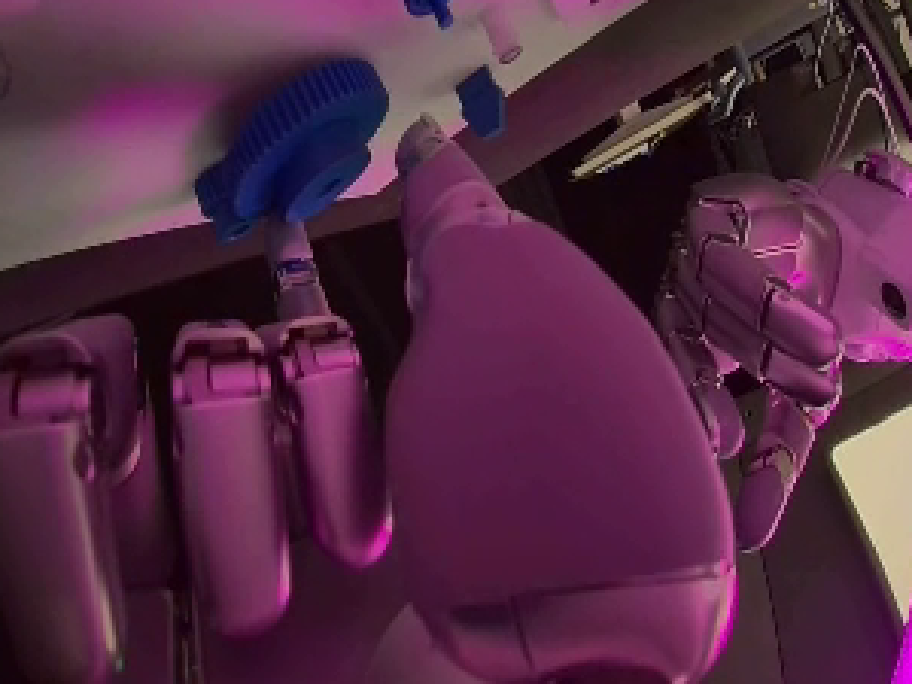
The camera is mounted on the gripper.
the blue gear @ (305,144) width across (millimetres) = 37
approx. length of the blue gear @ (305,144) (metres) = 0.074
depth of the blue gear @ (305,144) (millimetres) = 125
